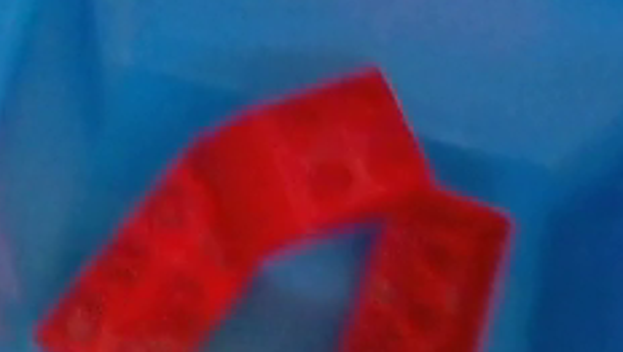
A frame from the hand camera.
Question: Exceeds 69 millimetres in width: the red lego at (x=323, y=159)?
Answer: Nope.

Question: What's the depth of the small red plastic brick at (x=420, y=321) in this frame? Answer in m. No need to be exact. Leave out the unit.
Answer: 0.26

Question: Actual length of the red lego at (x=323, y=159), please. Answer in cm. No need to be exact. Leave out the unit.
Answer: 5

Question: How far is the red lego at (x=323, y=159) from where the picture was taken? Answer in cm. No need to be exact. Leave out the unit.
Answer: 25

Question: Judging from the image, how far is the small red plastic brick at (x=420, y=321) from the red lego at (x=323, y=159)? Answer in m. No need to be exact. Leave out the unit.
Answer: 0.05

